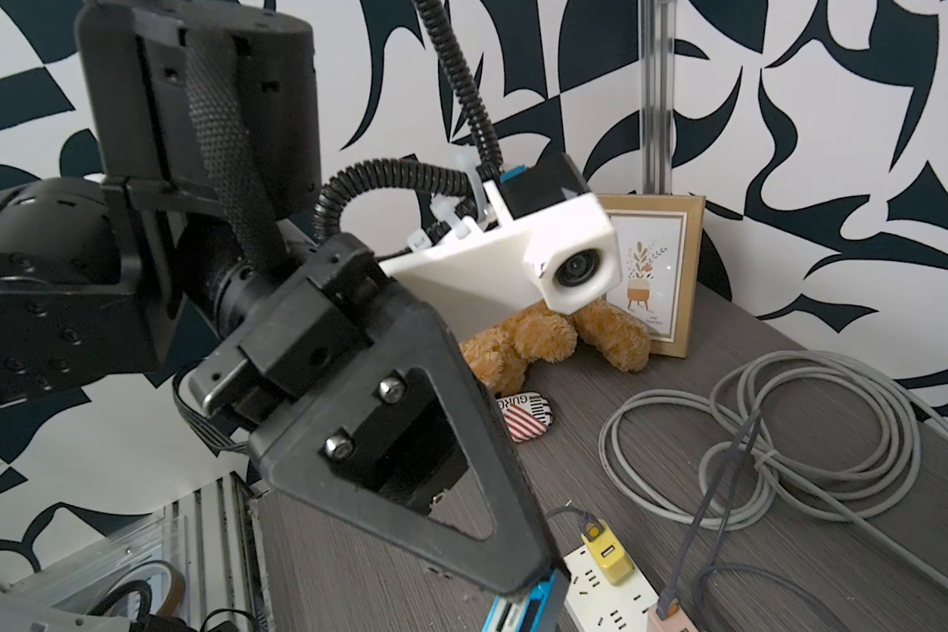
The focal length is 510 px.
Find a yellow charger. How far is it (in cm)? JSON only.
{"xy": [609, 556], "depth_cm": 44.0}
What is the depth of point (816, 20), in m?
0.50
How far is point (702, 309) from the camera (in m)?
0.74
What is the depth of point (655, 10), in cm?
63.6
